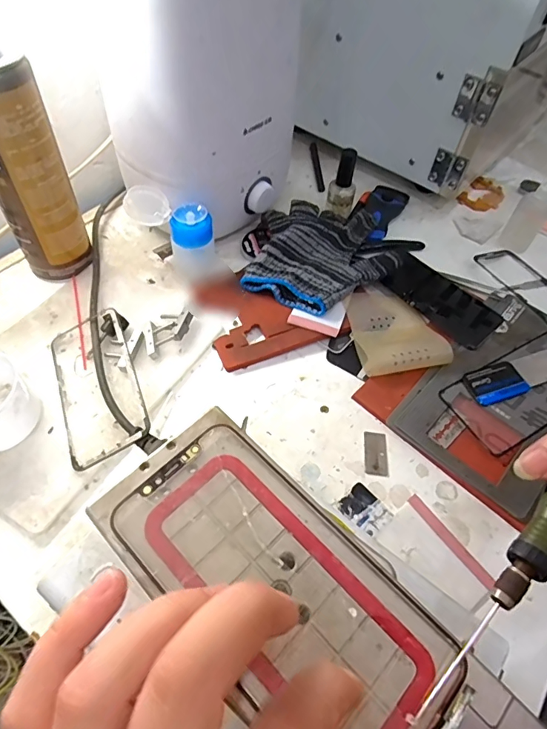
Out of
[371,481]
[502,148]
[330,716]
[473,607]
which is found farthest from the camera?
[502,148]

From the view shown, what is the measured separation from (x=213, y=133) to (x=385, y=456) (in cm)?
32.0

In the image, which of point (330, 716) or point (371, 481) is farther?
point (371, 481)

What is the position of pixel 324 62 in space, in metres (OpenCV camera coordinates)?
(0.061, -0.363, 0.545)

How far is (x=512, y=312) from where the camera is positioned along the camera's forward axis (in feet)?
1.523

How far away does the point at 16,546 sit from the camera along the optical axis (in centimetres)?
32.1

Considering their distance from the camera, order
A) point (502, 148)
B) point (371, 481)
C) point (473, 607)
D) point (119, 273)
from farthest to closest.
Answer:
point (502, 148)
point (119, 273)
point (371, 481)
point (473, 607)

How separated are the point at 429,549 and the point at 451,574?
21 millimetres

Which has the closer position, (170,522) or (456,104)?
(170,522)

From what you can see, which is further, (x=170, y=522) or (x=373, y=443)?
(x=373, y=443)

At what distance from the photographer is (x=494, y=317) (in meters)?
0.467

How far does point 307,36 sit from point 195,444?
1.764 feet

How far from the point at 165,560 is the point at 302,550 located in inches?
2.20

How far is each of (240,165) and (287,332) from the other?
0.563ft

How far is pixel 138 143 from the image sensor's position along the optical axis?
0.421 m

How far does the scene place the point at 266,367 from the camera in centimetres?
42.3

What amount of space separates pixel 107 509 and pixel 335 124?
0.563 metres

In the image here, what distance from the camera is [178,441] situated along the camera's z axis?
21.4cm

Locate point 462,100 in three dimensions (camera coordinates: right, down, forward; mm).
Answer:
(199, -279, 478)

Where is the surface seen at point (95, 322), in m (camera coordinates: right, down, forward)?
(-0.164, -0.039, 0.418)

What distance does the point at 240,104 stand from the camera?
0.406 m

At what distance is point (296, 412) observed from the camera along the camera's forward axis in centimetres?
40.0

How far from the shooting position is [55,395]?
38.3cm
